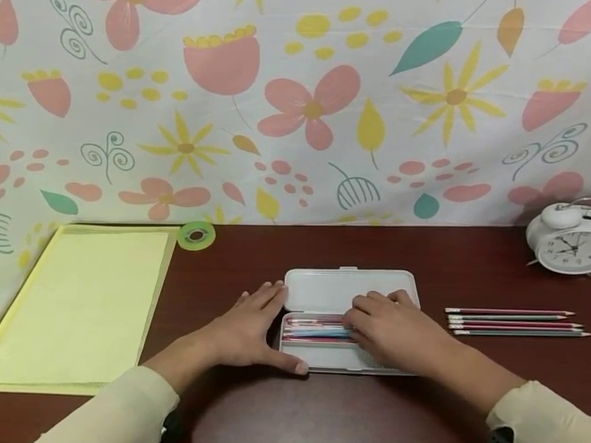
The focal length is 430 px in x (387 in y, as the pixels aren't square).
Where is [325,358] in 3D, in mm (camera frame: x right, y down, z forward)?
(40, 207, 581)

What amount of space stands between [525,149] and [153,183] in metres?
0.562

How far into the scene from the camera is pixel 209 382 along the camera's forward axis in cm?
57.9

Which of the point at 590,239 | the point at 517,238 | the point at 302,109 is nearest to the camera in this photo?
the point at 302,109

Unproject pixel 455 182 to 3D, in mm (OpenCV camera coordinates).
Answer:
(243, -66, 653)

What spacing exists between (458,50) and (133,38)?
363 millimetres

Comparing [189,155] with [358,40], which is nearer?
[358,40]

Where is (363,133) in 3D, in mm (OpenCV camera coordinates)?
(93, -133, 583)

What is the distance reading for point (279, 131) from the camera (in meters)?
0.584

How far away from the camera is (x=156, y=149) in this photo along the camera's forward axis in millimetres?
614

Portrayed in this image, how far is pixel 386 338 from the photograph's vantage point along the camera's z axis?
494mm

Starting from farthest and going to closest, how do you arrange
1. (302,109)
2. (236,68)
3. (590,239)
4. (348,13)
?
(590,239) → (302,109) → (236,68) → (348,13)

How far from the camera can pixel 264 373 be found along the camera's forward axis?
587 mm

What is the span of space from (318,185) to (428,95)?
0.228m

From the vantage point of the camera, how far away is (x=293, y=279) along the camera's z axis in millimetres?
675

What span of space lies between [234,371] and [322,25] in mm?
492

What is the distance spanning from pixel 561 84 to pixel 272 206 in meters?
0.442

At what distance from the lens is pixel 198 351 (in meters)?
0.488

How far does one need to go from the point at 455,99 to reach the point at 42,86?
53.6 centimetres

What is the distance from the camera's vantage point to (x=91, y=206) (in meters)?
0.753

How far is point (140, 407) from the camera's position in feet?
1.385

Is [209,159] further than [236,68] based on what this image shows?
Yes
